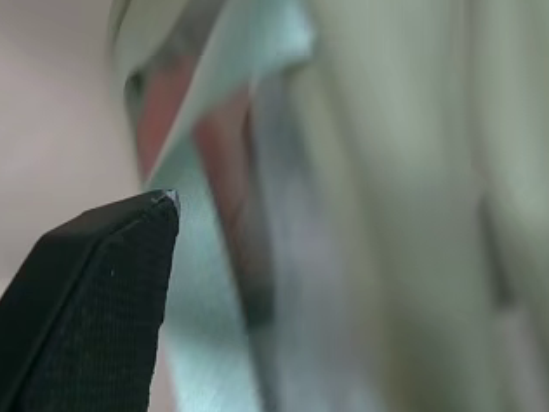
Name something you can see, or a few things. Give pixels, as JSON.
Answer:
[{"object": "pouch", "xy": [396, 157]}]

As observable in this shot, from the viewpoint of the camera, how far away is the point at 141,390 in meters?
0.092

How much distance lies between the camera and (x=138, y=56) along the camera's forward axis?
9.00 inches

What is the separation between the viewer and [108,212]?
95mm

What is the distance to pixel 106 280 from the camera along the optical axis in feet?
0.263

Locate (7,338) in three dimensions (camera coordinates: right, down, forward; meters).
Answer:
(-0.025, 0.012, 0.069)

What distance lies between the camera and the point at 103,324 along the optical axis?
7.9 centimetres

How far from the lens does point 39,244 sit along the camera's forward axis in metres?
0.083

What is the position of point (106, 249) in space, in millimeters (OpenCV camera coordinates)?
(-19, 5, 81)

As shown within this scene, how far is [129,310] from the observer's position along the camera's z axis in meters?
0.087

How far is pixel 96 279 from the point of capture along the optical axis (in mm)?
77
